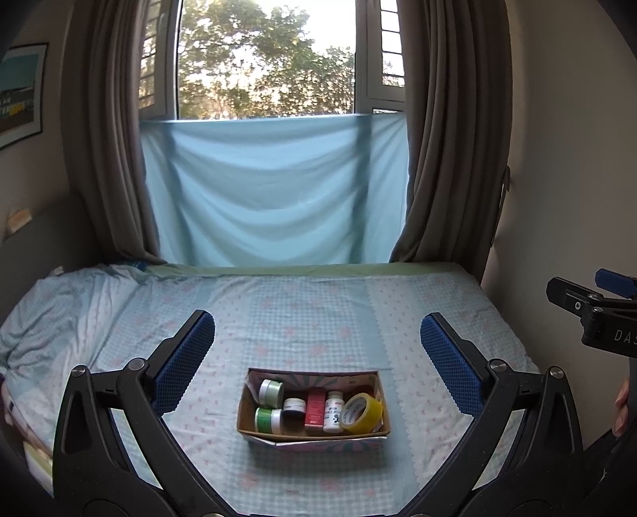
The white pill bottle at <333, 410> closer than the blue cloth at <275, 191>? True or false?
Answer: true
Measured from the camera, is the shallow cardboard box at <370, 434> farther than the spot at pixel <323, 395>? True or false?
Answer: false
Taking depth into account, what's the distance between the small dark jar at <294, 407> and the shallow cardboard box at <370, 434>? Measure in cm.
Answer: 18.8 centimetres
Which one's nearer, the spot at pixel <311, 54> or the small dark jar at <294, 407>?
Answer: the small dark jar at <294, 407>
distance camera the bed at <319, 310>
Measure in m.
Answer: 0.808 metres
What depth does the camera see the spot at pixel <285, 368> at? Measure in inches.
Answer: 24.0 inches
